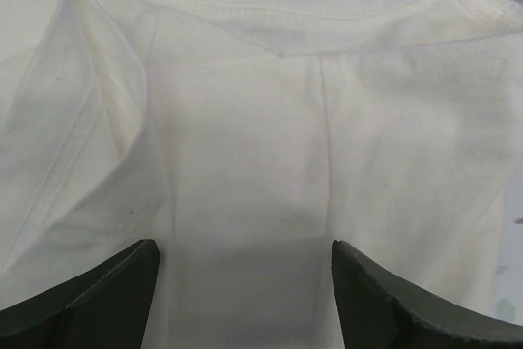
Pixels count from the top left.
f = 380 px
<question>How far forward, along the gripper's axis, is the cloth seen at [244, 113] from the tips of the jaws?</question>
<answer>5 centimeters from the fingertips.</answer>
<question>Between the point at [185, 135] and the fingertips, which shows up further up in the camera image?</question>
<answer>In the camera image, the point at [185, 135] appears further up.</answer>
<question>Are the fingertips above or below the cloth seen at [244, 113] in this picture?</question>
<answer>The fingertips appear below the cloth seen at [244, 113] in the picture.</answer>
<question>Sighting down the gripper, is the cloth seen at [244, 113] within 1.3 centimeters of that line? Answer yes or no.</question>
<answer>no</answer>
